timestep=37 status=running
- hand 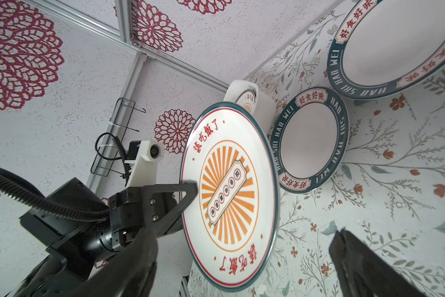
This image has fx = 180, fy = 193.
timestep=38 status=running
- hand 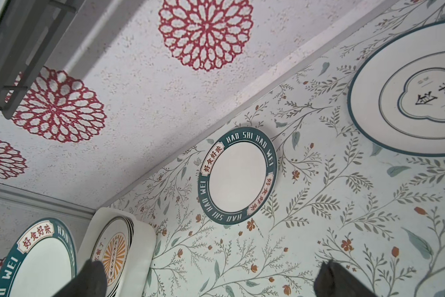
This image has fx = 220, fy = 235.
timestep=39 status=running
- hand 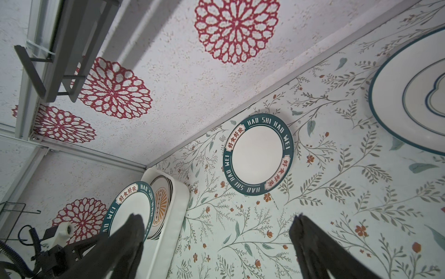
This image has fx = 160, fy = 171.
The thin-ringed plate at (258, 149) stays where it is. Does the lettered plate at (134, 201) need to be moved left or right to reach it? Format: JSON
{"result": "right"}
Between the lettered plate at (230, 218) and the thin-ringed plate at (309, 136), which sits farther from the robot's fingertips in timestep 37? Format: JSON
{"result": "thin-ringed plate"}
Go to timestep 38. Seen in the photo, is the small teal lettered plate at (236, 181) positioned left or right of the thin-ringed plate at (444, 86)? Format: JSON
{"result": "left"}
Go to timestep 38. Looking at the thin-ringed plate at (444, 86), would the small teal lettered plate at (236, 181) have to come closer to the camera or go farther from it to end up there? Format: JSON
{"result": "closer"}
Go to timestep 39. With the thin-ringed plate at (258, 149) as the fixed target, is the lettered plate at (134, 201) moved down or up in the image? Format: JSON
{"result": "up"}
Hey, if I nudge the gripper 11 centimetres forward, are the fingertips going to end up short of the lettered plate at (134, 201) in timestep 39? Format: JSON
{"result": true}
